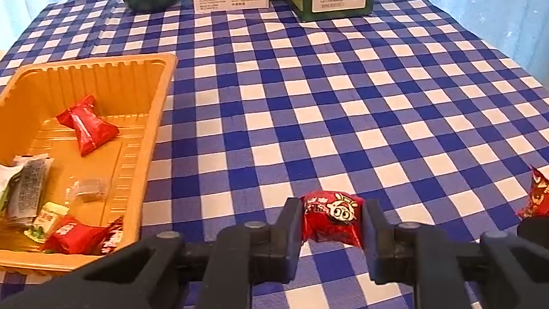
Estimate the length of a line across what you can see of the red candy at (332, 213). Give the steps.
Actual size ~ 1.9 cm
Edge pixels: (331, 241), (333, 191)
Apparent size = sqrt((333 - 331)**2 + (241 - 191)**2) = 50 px
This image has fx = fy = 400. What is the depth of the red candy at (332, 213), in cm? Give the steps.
Depth = focal length * actual size / apparent size = 400 * 1.9 / 50 = 15.2 cm
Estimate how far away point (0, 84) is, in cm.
43.8
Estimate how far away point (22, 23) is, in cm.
93.3
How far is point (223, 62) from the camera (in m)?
0.514
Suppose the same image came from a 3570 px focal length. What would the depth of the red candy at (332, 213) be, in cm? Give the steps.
Depth = focal length * actual size / apparent size = 3570 * 1.9 / 50 = 135.7 cm
